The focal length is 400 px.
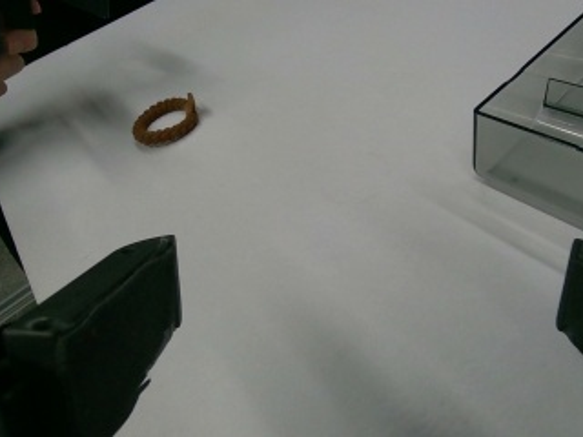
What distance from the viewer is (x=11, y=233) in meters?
0.290

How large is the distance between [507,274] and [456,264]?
0.067ft

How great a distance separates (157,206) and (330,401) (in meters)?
0.163

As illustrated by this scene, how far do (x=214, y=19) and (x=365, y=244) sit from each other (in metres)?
0.342

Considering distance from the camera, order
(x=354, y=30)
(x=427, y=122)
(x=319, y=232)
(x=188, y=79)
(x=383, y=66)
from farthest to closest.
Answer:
(x=188, y=79), (x=354, y=30), (x=383, y=66), (x=427, y=122), (x=319, y=232)

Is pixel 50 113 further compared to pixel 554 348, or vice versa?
pixel 50 113

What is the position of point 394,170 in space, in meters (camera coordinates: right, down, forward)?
(0.056, -0.026, 0.210)

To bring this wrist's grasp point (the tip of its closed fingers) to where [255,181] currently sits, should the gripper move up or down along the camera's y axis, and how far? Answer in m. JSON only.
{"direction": "up", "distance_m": 0.029}

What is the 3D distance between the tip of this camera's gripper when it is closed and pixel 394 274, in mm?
69

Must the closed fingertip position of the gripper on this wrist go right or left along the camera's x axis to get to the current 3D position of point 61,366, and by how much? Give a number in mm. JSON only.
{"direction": "left", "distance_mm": 50}

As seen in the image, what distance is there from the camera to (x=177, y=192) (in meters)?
0.257

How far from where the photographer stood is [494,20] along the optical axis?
0.874 feet

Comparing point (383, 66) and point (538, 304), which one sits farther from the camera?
point (383, 66)

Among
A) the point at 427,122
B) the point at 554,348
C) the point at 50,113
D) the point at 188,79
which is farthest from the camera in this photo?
the point at 50,113

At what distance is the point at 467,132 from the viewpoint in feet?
0.691

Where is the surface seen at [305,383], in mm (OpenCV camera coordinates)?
(6, 65, 156)

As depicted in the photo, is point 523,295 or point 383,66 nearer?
point 523,295

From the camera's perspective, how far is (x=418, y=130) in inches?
8.79

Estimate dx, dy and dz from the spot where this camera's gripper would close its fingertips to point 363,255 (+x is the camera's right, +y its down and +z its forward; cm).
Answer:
(1.5, 1.1, 7.2)

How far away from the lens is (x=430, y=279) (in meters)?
0.165

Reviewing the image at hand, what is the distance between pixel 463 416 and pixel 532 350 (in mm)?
35

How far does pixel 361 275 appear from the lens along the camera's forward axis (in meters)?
0.178

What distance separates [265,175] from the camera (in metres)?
0.240

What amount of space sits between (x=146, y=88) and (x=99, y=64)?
0.113m

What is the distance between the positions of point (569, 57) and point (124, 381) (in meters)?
0.231

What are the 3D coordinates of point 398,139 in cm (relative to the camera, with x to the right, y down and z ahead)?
(6.2, -4.6, 22.3)

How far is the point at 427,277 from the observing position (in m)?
0.166
